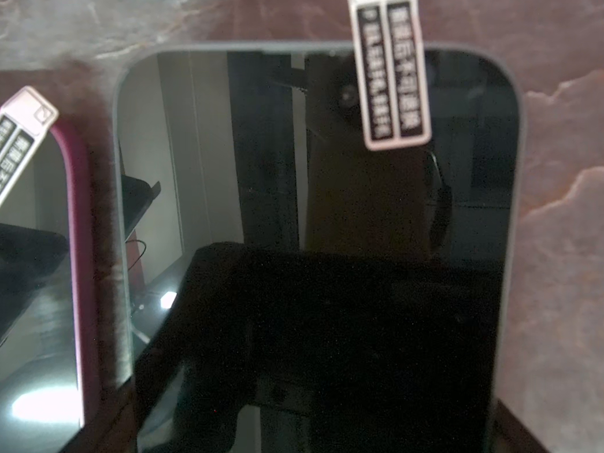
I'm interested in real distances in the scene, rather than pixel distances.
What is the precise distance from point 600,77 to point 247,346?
10.0cm

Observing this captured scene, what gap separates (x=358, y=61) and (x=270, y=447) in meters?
0.080

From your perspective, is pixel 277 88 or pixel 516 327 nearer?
pixel 277 88

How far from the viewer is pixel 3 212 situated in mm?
84

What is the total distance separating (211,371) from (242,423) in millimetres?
13

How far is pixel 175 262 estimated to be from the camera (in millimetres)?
88

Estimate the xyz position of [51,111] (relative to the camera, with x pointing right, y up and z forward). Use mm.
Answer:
(-53, 23, 79)

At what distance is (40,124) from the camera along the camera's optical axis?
0.079 metres

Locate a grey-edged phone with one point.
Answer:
(318, 208)

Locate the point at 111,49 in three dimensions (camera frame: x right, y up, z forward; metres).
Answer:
(-0.045, 0.039, 0.087)

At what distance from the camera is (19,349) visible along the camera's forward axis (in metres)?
0.091

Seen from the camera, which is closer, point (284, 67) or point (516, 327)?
point (284, 67)

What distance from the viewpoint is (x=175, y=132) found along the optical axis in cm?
8.3

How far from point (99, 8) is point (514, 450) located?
0.120 meters

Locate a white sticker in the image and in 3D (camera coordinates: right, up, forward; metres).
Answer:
(392, 65), at (0.019, 0.031, 0.077)

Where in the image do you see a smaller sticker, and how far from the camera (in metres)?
[2, 157], 0.081 metres

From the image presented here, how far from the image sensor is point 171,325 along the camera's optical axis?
89 millimetres

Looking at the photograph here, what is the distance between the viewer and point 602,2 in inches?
3.38

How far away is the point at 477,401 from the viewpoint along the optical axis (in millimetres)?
85
